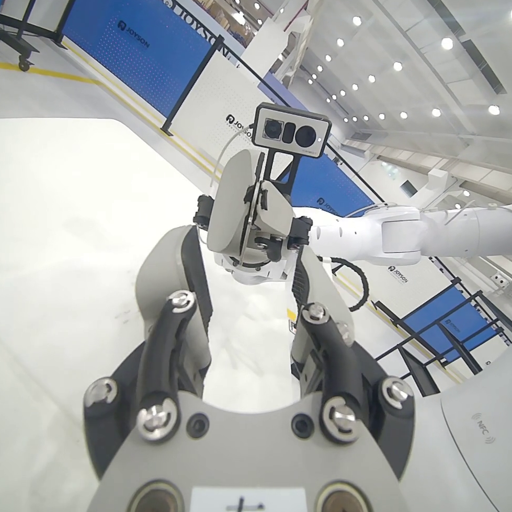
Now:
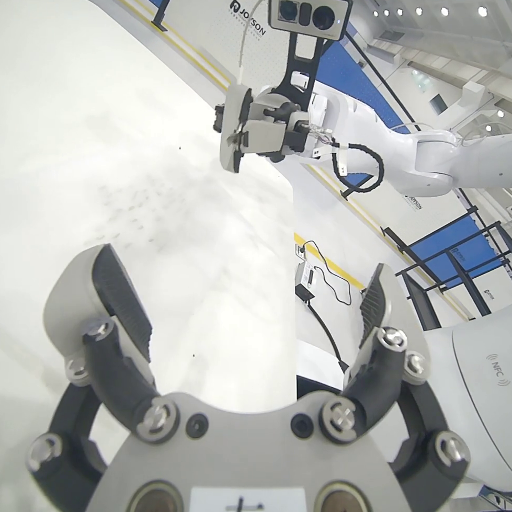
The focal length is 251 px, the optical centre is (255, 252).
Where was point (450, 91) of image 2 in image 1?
[417, 177]
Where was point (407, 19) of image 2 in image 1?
[373, 122]
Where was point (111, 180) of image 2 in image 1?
[135, 265]
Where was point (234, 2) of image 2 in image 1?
[229, 116]
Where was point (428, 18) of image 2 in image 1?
[390, 121]
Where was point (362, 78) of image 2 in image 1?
[337, 172]
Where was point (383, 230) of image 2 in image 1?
[374, 304]
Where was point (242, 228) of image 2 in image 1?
[241, 304]
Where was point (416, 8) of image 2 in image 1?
[379, 114]
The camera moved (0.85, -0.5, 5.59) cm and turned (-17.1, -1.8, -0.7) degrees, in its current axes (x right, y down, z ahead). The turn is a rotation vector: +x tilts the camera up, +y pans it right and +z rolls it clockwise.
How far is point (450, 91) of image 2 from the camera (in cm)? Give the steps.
Same point in image 1: (417, 177)
Lens distortion: too large to triangulate
Depth by eye ≈ 469.9 cm
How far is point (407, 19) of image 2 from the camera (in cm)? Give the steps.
Same point in image 1: (373, 122)
Lens distortion: too large to triangulate
Depth by eye ≈ 519.9 cm
